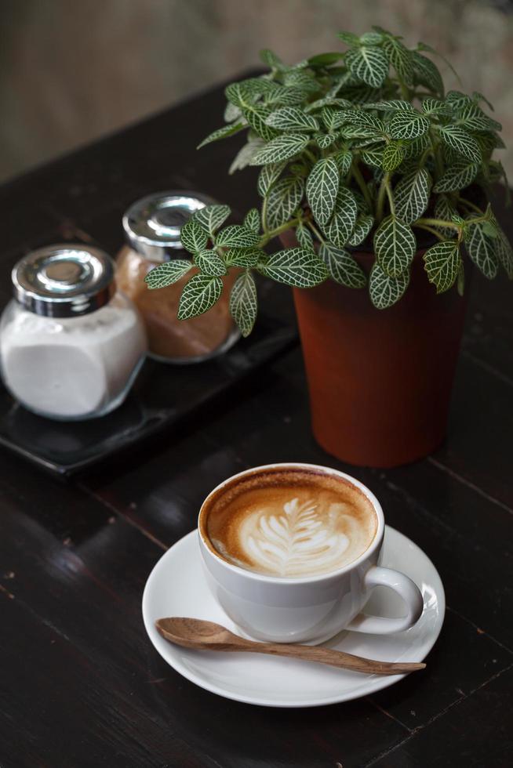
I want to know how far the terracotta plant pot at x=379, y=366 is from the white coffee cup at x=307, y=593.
About 175 mm apart.
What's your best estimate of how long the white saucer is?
150 mm end to end.
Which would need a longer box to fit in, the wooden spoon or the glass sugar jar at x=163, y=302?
I think the wooden spoon.
